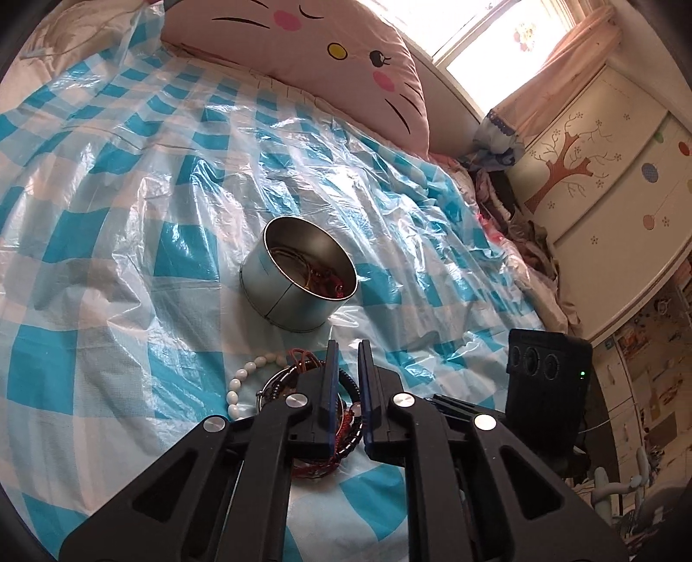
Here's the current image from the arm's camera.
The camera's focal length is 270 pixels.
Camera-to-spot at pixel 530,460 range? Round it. Seen from the camera, the spot at pixel 530,460 lies at a depth of 5cm.
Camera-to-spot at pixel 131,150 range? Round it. Seen from the camera, the spot at pixel 131,150 lies at a depth of 20cm.
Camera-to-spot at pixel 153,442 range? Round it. Seen from the camera, the spot at pixel 153,442 lies at a depth of 9cm.
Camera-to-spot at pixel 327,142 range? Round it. Seen from the camera, the spot at pixel 327,142 lies at a depth of 57cm.
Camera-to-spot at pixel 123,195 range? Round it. Seen from the camera, the spot at pixel 123,195 lies at a depth of 16cm.
